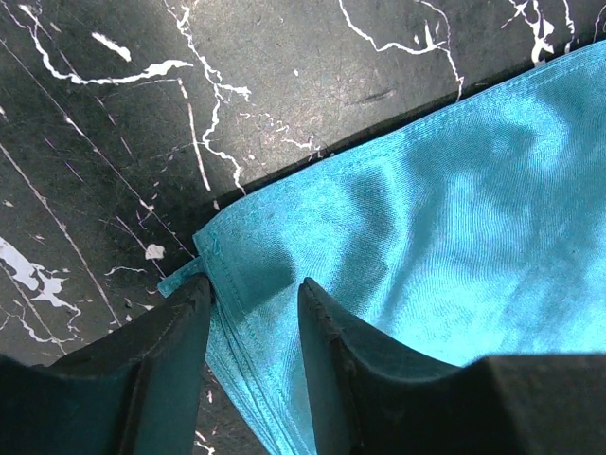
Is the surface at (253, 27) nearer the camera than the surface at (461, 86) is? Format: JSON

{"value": true}

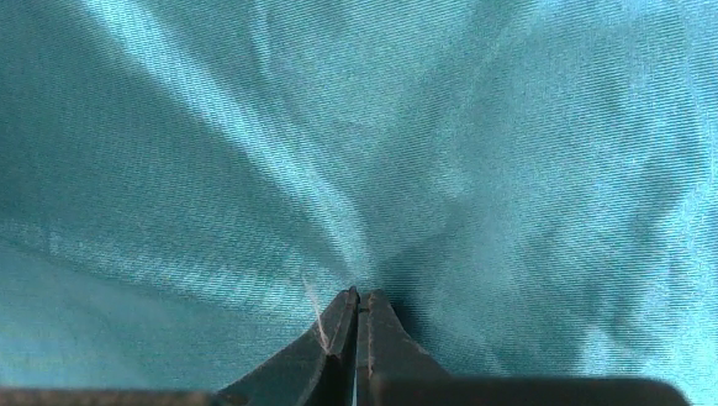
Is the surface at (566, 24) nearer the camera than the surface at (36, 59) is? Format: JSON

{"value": true}

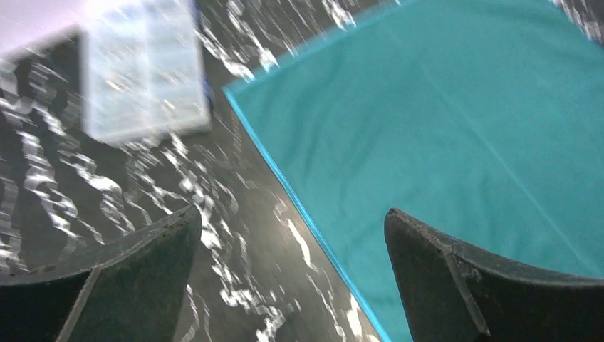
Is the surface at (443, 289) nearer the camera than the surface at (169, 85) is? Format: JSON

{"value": true}

